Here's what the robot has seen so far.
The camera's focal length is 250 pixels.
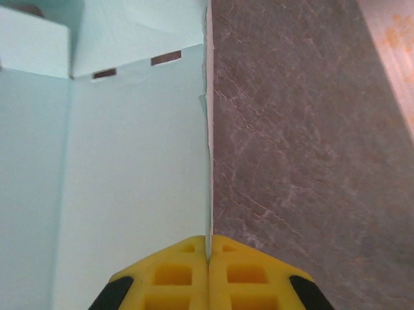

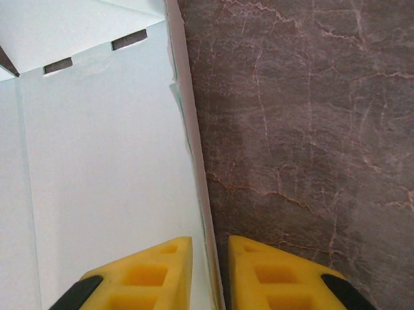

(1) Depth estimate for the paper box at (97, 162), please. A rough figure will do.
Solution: About 5 inches.
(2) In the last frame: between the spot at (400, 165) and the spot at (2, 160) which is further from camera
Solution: My answer is the spot at (2, 160).
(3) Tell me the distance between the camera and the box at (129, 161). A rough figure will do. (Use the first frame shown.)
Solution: The box at (129, 161) sits about 7 inches away.
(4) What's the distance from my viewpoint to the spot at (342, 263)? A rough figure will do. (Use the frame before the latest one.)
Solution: I'd say 12 inches.
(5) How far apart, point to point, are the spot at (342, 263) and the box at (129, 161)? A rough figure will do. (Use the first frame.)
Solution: It comes to 11 inches.
